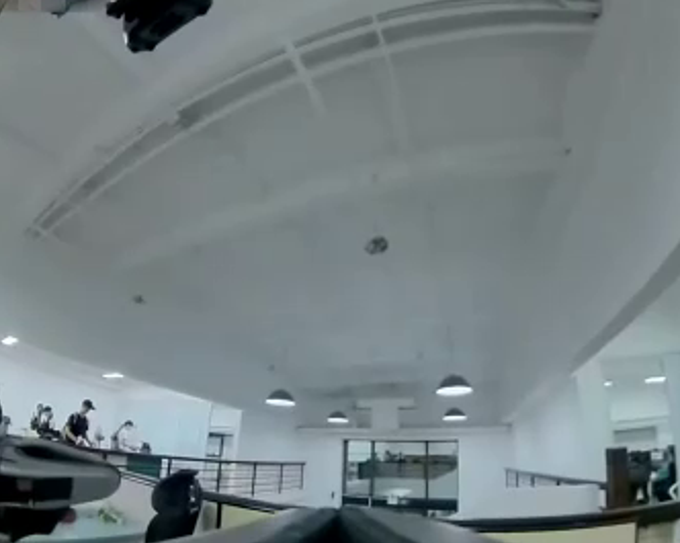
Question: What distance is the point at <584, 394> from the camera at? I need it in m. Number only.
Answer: 2.71

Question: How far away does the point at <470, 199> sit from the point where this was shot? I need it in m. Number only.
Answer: 2.85

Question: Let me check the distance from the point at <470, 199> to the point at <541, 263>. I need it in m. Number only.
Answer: 1.16

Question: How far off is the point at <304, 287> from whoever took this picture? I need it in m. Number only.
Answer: 4.11

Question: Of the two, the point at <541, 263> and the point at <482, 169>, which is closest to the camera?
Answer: point at <482, 169>

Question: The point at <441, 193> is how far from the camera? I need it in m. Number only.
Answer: 2.83

